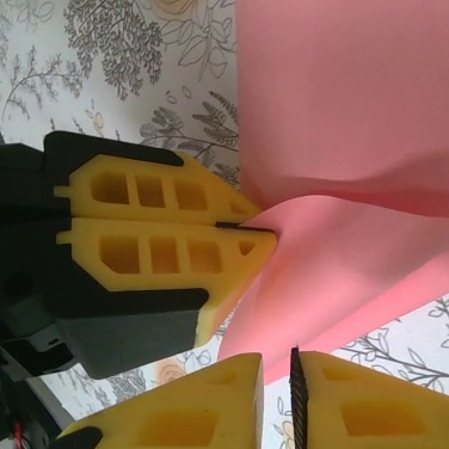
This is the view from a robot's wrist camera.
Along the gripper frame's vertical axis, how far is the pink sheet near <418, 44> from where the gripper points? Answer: Should be 6 cm up.
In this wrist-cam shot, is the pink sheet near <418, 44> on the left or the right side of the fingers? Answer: Right, as far as I can tell.
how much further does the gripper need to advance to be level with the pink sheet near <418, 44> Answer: Still 4 cm.
